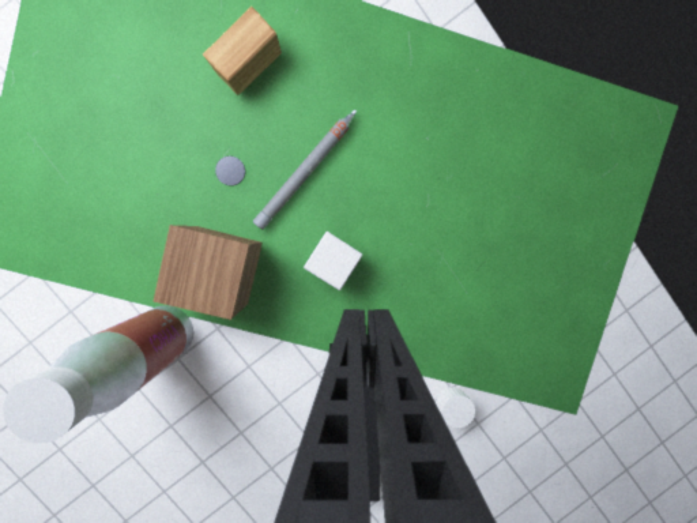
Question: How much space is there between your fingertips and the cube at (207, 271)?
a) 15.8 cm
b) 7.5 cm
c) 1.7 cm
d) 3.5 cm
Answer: a

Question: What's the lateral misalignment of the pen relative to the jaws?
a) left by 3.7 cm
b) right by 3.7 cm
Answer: a

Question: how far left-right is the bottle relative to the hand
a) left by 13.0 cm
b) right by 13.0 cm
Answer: a

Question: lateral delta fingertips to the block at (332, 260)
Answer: Left by 1.5 cm.

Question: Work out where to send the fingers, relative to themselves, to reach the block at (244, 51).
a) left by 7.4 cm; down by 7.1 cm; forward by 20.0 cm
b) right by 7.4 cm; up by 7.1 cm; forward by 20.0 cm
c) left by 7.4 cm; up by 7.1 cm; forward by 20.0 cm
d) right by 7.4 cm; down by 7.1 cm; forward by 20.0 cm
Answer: c

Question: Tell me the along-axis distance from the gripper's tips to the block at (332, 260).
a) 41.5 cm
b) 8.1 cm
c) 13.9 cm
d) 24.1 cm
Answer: c

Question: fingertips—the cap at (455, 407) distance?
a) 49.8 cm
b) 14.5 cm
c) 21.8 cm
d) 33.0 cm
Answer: c

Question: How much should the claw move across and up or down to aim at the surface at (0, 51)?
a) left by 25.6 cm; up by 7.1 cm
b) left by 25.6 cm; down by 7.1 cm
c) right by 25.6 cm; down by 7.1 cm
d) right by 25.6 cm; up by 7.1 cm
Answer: a

